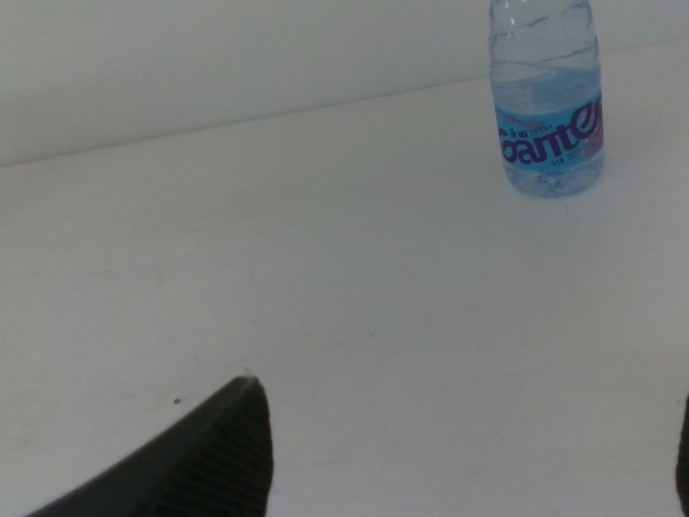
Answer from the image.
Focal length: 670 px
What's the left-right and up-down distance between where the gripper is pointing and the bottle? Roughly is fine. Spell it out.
five centimetres right; five centimetres up

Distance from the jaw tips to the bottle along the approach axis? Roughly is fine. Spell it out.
twenty-nine centimetres

